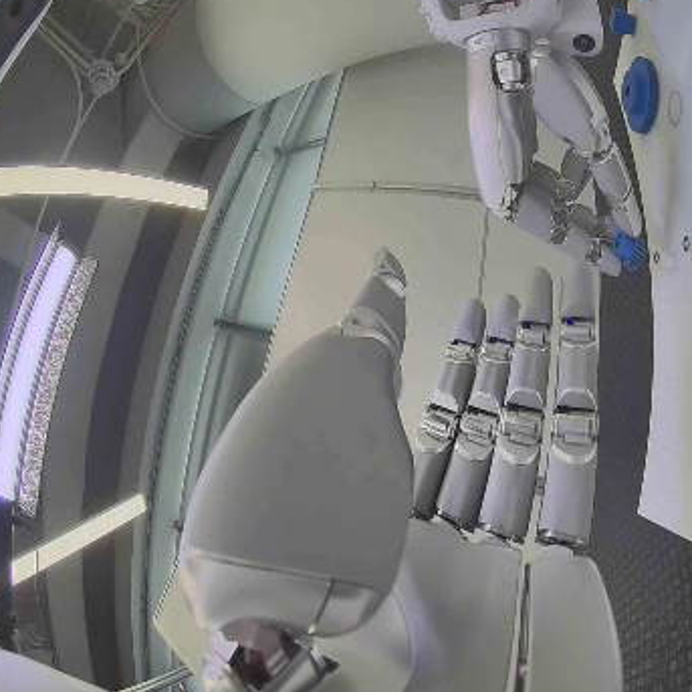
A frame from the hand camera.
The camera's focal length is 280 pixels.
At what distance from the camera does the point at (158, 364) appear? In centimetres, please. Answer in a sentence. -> From where the picture was taken, the point at (158, 364) is about 145 cm away.
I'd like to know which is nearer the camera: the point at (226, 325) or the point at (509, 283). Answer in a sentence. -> Comparing the point at (226, 325) and the point at (509, 283), the smaller distance from the camera belongs to the point at (509, 283).
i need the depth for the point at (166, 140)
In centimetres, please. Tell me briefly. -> The point at (166, 140) is at a depth of 153 cm.
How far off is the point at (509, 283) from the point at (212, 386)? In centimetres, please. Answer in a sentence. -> Between the point at (212, 386) and the point at (509, 283), the distance is 200 cm.
